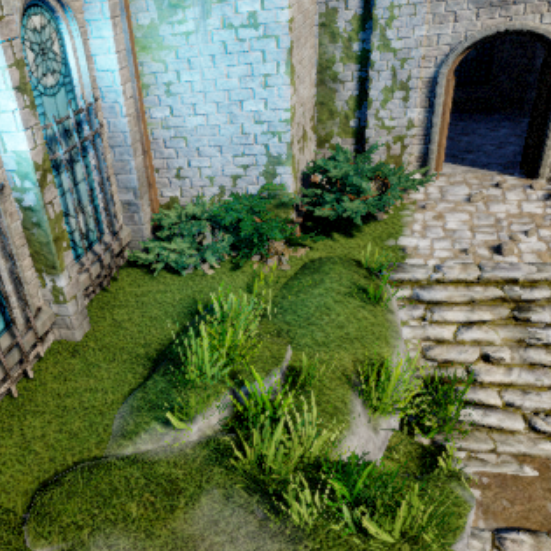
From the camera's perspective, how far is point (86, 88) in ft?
29.4

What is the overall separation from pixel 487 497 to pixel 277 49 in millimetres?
7659

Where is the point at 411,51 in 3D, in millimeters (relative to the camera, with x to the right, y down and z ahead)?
(2481, -4269, 12309)

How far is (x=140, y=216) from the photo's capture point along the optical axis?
10.4 meters

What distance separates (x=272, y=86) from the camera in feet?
33.5

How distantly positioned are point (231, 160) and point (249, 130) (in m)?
0.63

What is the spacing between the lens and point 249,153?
10797 millimetres

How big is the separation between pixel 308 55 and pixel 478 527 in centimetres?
888

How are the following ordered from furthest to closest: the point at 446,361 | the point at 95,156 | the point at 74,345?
the point at 446,361 > the point at 95,156 > the point at 74,345

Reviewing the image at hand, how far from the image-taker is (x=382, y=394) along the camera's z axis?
7125 millimetres

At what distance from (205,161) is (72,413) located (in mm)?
5941

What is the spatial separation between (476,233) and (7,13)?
8767 millimetres

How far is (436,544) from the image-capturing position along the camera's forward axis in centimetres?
491

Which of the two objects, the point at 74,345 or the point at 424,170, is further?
the point at 424,170

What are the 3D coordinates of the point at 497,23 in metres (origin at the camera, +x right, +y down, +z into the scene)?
(3.89, -4.52, 11.98)

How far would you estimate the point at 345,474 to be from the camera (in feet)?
17.6

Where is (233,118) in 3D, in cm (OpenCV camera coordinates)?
(-86, -278, 1055)

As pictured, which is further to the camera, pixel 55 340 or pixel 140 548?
pixel 55 340

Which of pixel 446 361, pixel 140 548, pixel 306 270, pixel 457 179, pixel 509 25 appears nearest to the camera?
pixel 140 548

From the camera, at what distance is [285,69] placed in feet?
33.0

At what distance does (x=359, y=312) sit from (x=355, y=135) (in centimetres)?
574

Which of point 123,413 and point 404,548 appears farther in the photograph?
point 123,413

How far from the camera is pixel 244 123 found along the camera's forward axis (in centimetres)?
1057
